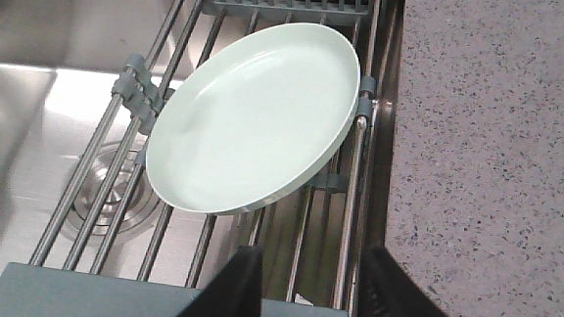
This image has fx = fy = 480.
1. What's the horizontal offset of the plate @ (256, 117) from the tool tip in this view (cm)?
4.1 centimetres left
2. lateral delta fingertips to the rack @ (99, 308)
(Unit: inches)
4.2 inches left
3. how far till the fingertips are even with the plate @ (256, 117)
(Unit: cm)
26.7 centimetres
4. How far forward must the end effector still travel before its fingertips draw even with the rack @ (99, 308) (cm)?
10.3 centimetres
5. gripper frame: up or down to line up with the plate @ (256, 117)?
down
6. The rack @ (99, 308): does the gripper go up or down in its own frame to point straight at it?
down
